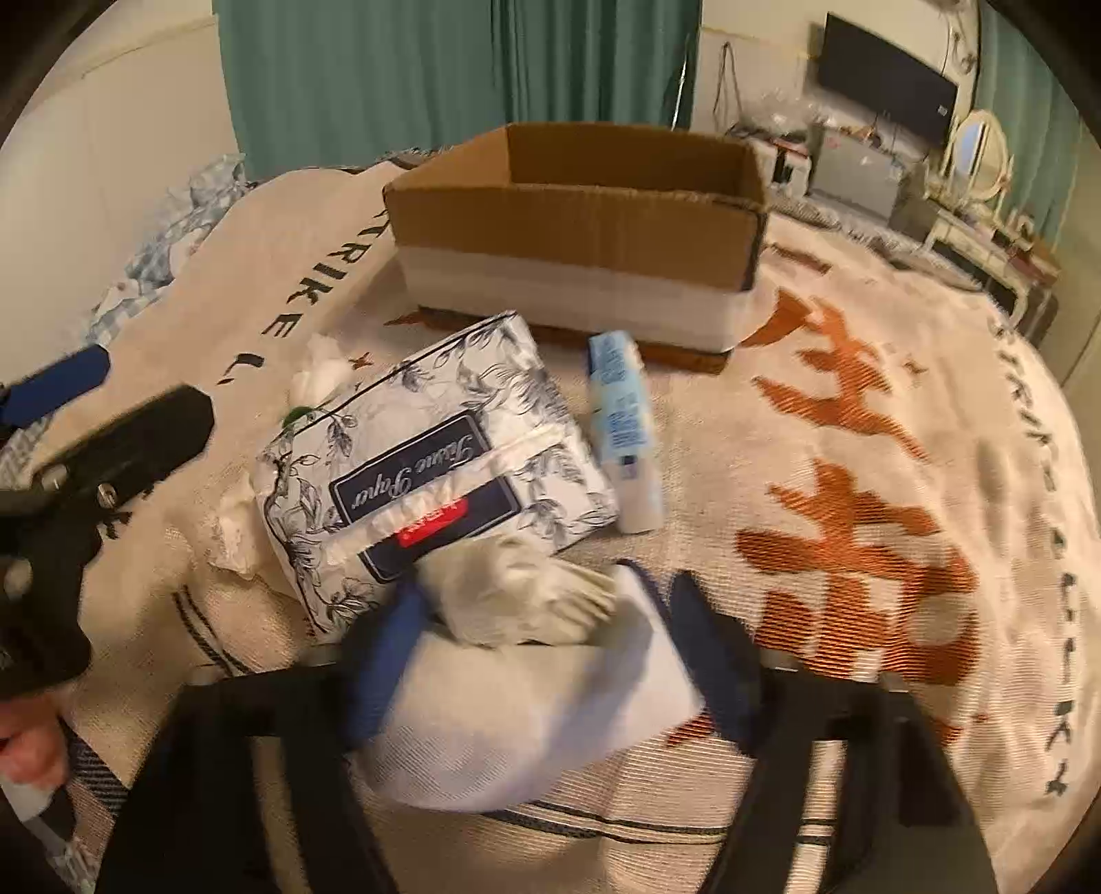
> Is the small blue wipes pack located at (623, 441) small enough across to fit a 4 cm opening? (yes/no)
Yes.
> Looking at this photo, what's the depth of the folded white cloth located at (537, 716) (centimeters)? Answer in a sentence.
Seen from the camera, the folded white cloth located at (537, 716) lies at a depth of 9.3 cm.
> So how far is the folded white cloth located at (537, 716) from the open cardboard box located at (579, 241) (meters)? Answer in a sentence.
The actual distance between the folded white cloth located at (537, 716) and the open cardboard box located at (579, 241) is close to 0.199 m.
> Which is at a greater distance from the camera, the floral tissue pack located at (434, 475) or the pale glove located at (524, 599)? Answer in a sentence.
In this photo, of the floral tissue pack located at (434, 475) and the pale glove located at (524, 599), the more distant one is the floral tissue pack.
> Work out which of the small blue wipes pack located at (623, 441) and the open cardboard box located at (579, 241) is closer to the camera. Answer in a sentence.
Comparing how far the small blue wipes pack located at (623, 441) and the open cardboard box located at (579, 241) are from the camera, the nearer is the small blue wipes pack.
